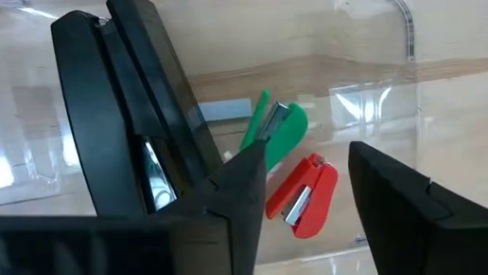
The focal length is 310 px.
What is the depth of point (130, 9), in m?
0.110
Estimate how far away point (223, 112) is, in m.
0.155
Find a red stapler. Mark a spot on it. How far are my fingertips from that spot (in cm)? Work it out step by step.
Where the fingertips would meet: at (309, 160), depth ≈ 11.0 cm
Red stapler: at (301, 199), depth ≈ 15.0 cm
Ahead = object depth − fingertip depth = 15.0 − 11.0 = 4.0 cm
Right of the fingertips ≈ 0.0 cm
Down from the fingertips ≈ 2.6 cm
Straight-line distance = √(ahead² + right² + down²) = √(4.0² + 0.0² + 2.6²) = 4.8 cm
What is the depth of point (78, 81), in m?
0.114
